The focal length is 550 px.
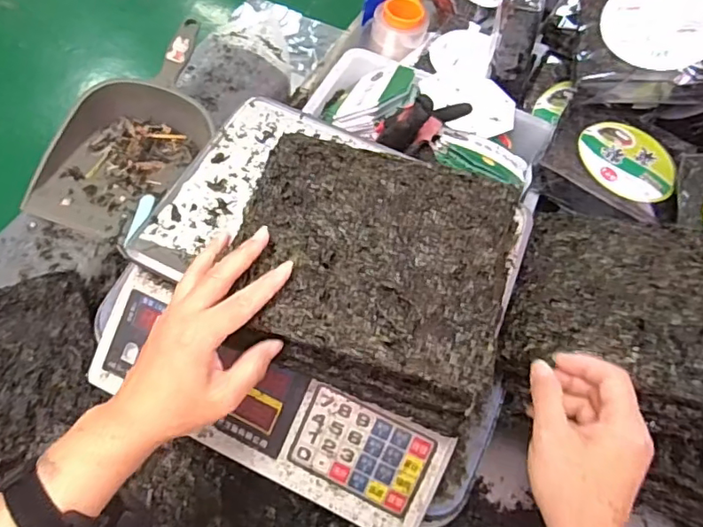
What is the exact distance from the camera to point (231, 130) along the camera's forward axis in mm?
556

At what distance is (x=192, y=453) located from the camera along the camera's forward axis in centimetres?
63.1

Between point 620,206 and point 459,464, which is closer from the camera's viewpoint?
point 459,464

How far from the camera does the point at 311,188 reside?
17.01 inches

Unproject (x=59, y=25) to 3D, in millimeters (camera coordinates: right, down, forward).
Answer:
(-1166, -954, 2071)

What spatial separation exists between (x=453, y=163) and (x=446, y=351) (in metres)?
0.408

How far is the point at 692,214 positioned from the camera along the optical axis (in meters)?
0.711

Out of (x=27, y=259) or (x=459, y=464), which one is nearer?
(x=459, y=464)

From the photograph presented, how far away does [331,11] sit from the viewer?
262.5cm

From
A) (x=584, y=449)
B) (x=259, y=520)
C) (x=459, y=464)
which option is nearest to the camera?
(x=584, y=449)

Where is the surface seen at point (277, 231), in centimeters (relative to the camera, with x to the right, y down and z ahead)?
(-5.7, -2.5, 41.0)

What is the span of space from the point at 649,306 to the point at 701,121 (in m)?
0.507

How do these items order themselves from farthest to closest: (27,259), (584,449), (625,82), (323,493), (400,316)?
(625,82) → (27,259) → (323,493) → (400,316) → (584,449)

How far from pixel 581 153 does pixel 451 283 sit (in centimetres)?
48.2

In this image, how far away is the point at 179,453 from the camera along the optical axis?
2.039ft

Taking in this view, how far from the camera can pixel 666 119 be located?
92.2 cm

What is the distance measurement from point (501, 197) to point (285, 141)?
0.182 meters

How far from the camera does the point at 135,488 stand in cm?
60.0

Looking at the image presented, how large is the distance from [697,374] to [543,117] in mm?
554

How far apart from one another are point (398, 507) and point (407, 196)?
0.861 feet

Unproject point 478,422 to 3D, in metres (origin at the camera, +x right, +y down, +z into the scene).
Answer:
(0.127, 0.160, 0.577)

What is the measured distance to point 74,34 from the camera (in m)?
2.082
